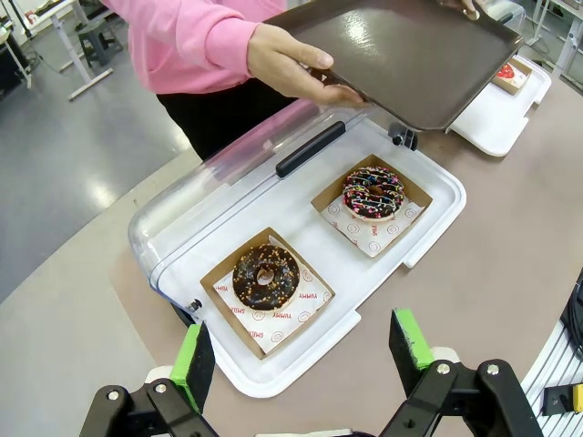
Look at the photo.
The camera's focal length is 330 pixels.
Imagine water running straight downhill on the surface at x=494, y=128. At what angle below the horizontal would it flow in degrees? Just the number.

2

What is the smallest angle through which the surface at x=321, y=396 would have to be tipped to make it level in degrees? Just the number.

0

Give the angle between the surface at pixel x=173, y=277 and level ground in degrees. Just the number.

32

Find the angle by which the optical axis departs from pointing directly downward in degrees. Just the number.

30

